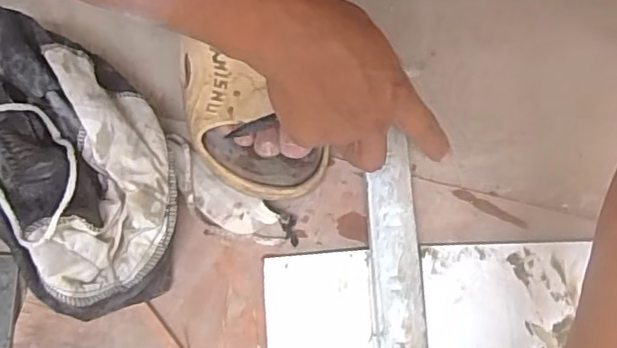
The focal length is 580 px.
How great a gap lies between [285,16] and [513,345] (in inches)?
11.26

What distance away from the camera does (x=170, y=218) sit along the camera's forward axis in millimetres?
427

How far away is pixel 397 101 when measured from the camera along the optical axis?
0.38 metres

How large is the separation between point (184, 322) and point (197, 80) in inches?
7.26

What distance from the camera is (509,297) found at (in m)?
0.44

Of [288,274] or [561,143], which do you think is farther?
[561,143]

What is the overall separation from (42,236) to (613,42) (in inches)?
19.47

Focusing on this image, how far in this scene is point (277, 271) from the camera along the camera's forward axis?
446 mm

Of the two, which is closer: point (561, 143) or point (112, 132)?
point (112, 132)

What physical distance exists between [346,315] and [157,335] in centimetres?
14.6

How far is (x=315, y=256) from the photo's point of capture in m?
0.45

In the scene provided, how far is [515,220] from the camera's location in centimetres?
46.6

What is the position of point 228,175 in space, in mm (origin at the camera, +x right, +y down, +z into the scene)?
(-60, 2, 440)

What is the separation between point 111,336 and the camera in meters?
0.44

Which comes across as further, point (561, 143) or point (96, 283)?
point (561, 143)

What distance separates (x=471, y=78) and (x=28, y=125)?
35.5 cm

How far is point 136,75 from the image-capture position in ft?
1.72

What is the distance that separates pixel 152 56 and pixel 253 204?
0.17 metres

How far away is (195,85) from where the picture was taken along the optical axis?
1.487 ft

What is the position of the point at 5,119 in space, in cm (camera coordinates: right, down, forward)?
(-20.8, -3.6, 40.9)

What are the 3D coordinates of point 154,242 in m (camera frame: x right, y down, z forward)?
(-0.111, 0.050, 0.420)
